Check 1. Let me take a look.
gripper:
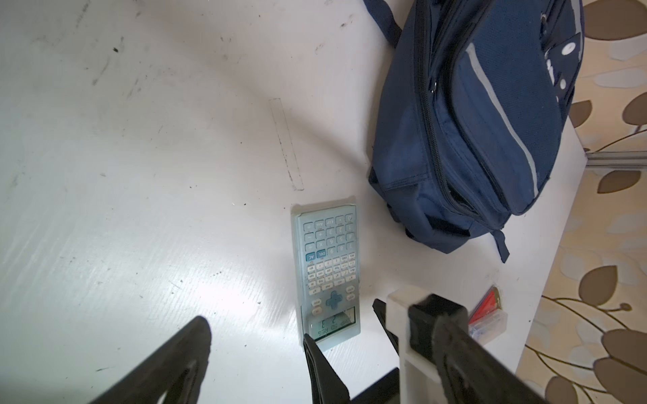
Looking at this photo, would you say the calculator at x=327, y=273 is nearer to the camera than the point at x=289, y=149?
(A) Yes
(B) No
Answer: B
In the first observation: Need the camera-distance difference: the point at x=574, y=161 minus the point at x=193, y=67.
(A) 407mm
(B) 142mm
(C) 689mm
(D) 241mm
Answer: A
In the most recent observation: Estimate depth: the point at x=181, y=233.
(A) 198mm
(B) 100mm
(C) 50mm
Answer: A
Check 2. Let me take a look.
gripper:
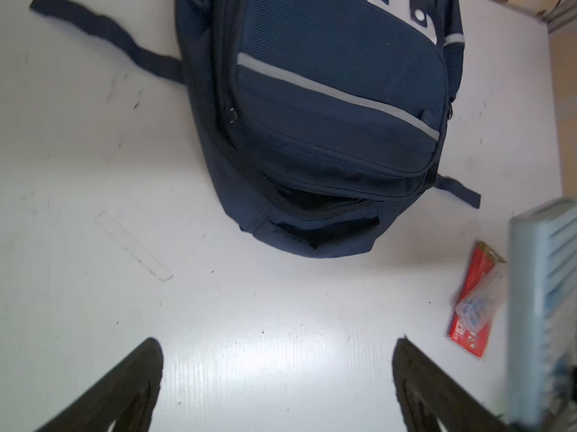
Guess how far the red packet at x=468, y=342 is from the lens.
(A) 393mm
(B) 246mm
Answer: A
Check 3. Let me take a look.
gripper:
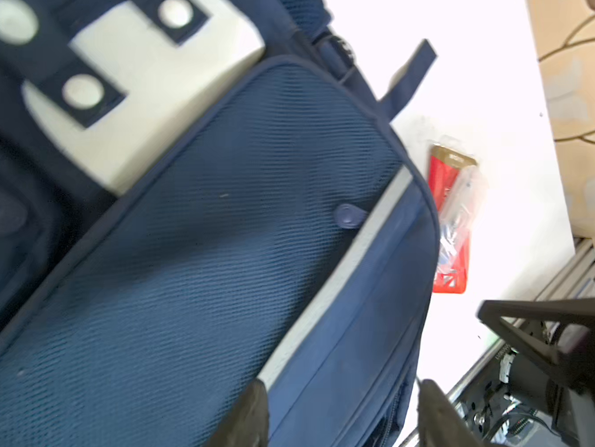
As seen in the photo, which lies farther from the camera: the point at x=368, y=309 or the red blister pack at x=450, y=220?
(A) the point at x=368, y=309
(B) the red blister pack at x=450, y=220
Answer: B
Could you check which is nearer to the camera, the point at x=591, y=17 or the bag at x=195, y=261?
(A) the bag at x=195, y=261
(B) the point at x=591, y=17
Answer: A
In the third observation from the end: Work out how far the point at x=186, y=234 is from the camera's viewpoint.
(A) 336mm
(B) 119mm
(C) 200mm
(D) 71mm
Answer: C
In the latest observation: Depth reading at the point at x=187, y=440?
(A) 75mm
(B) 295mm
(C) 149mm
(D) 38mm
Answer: C
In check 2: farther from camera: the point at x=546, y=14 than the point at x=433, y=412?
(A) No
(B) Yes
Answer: B
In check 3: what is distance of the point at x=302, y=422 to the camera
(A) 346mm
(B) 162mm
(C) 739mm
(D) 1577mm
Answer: B
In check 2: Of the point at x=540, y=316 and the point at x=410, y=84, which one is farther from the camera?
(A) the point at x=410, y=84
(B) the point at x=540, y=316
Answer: A
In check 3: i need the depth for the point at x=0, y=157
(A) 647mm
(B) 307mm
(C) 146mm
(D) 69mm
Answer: C
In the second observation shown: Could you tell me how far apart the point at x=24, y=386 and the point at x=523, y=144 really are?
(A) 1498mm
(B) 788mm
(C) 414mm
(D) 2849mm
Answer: B
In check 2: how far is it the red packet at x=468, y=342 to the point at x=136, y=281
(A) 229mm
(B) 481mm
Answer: B
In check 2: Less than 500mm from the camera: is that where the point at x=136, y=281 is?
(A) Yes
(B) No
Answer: A
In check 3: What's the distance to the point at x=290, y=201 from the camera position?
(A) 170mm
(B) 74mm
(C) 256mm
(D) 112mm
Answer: A
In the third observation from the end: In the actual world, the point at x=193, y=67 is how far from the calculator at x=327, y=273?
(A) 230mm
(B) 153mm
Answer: A
